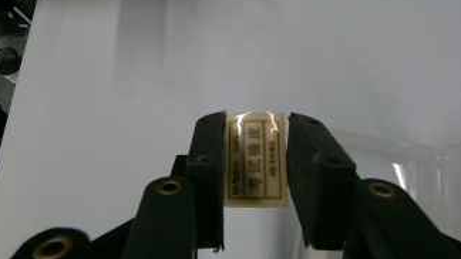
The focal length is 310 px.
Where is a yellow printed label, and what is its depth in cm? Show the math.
Location: (256, 164)
Edges: (256, 113), (256, 205)
Apparent size = 205 - 113 = 92 px
Physical size ≈ 2.6 cm
Depth = focal length · physical size / apparent size = 310 · 2.6 / 92 = 8.8 cm
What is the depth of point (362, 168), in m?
0.19
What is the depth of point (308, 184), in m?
0.07
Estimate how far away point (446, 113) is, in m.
0.21
